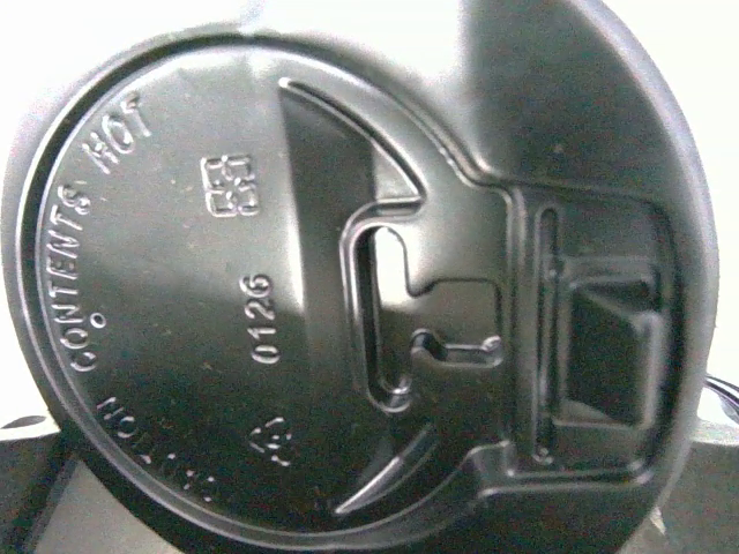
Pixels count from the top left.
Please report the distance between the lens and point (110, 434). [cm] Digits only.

6.7

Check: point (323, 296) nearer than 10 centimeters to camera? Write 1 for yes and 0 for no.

1

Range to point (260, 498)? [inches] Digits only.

2.5

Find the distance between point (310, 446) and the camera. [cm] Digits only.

6.0

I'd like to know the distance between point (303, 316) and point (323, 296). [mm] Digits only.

4

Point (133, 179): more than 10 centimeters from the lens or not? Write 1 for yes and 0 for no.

0

